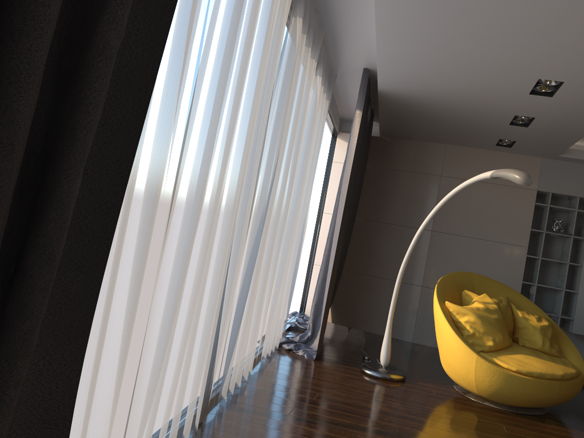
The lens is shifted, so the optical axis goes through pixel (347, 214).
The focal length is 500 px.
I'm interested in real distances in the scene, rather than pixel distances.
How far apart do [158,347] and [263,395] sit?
5.23 feet

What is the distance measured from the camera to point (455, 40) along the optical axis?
3269mm

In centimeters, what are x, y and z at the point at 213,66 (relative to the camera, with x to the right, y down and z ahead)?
(-52, -57, 195)

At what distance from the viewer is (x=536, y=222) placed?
6381 millimetres

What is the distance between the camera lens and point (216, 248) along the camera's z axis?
7.80 ft

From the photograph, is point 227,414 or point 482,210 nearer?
point 227,414

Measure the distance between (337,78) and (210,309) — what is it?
10.9 ft

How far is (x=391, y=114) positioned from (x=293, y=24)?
2400 mm

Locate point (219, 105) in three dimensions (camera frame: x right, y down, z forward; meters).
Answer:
(-0.50, -0.42, 1.95)

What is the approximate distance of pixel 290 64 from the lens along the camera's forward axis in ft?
10.1

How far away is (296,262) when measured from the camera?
481cm

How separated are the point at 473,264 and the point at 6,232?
567 centimetres

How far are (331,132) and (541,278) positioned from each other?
323 centimetres

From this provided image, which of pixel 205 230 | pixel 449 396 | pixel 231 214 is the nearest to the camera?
pixel 205 230

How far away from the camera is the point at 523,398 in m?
3.78

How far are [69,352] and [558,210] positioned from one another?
20.0ft

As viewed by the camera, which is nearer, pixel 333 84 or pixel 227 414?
pixel 227 414

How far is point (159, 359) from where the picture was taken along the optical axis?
1853mm

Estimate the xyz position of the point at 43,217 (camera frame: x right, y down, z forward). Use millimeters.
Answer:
(-517, 5, 853)

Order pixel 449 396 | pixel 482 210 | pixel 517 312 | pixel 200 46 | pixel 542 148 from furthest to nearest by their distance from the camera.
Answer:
pixel 482 210 > pixel 542 148 > pixel 517 312 > pixel 449 396 > pixel 200 46

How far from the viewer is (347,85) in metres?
5.25

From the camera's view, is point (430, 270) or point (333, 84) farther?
point (430, 270)

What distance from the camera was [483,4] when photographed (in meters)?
2.75
